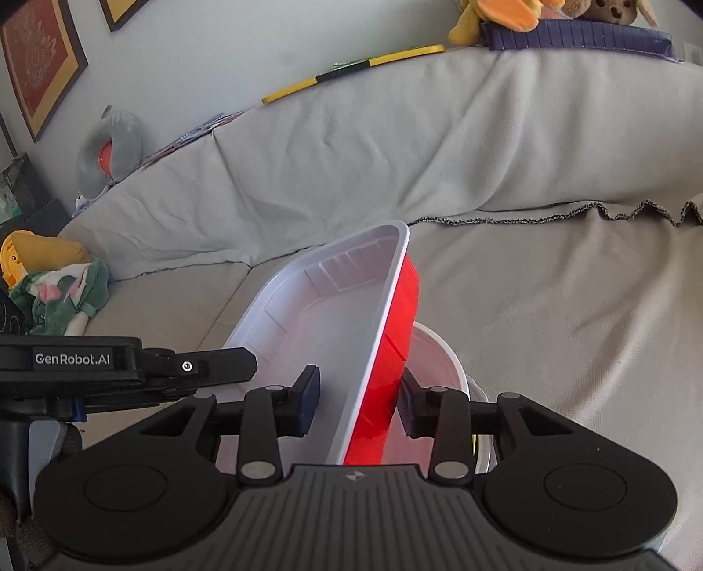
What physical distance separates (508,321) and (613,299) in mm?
135

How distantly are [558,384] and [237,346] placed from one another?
0.274m

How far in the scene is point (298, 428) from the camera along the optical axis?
3.63 inches

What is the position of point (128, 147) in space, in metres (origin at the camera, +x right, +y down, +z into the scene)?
(-0.708, -0.463, 0.765)

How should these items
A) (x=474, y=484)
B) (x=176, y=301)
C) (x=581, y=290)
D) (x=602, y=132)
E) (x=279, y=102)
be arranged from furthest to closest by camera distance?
(x=176, y=301) → (x=279, y=102) → (x=602, y=132) → (x=581, y=290) → (x=474, y=484)

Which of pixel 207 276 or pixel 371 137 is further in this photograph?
pixel 207 276

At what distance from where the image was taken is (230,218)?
0.675 m

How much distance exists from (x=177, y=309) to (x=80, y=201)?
0.894 m

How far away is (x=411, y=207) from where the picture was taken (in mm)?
525

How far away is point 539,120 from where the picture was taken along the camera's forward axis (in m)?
0.383

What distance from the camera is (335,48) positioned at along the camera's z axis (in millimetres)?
585

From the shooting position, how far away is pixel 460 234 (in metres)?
0.475

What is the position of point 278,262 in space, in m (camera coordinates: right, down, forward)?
(-0.146, -0.065, 0.617)

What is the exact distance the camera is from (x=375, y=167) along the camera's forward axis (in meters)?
0.515

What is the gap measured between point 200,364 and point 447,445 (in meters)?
0.127

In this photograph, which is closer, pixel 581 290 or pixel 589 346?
pixel 589 346

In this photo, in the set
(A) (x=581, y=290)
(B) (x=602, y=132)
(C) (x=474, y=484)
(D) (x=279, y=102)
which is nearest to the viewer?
(C) (x=474, y=484)

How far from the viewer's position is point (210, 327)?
21.50 inches

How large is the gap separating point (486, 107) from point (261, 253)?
520mm

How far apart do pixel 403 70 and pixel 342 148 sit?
168mm

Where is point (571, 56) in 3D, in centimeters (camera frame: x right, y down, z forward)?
(32.5, -35.9, 30.6)

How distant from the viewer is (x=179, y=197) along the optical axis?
0.675 meters
